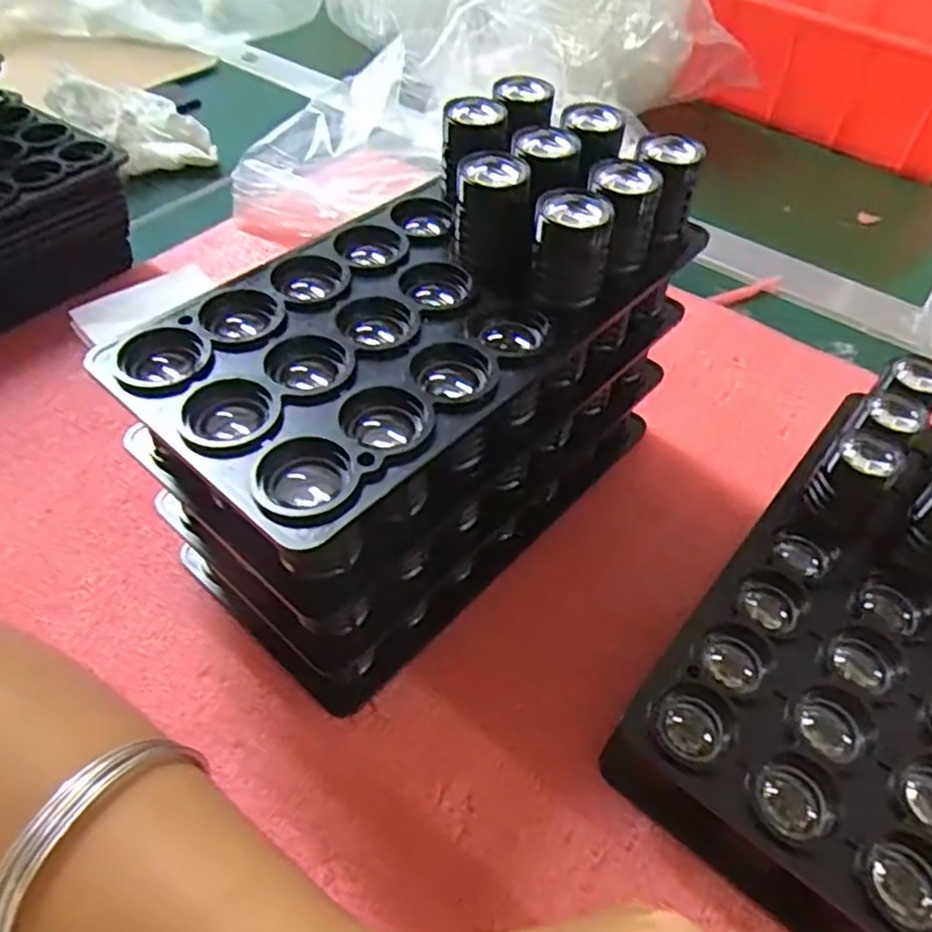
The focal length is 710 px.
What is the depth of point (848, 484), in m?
0.245
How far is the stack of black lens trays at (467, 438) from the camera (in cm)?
27.1
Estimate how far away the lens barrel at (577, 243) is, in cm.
21.9
